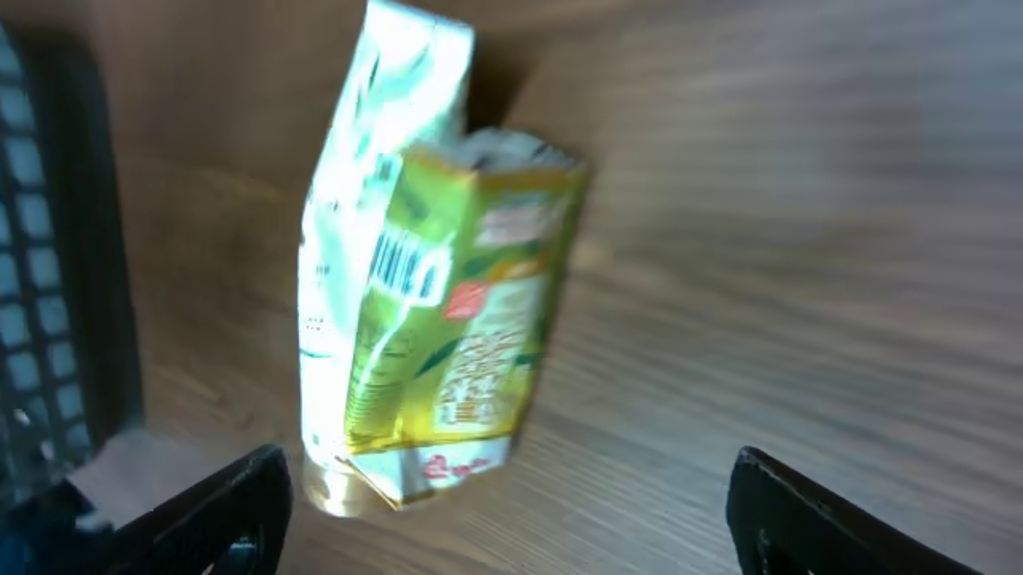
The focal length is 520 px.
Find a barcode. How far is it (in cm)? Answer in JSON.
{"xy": [409, 265], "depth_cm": 16.7}
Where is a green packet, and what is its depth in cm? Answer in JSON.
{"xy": [467, 264], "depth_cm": 16.8}
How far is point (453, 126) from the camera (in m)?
0.178
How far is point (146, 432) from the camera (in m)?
0.473
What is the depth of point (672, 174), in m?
0.174
